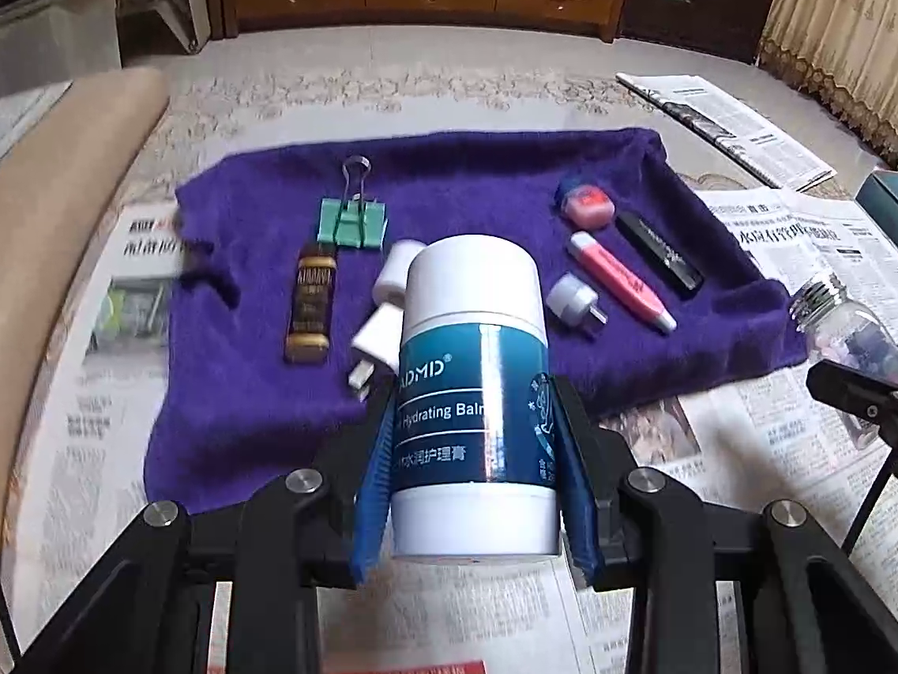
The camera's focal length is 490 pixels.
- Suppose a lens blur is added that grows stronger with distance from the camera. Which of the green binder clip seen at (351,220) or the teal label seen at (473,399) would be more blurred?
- the green binder clip
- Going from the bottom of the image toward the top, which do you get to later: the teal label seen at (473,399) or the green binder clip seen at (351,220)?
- the green binder clip
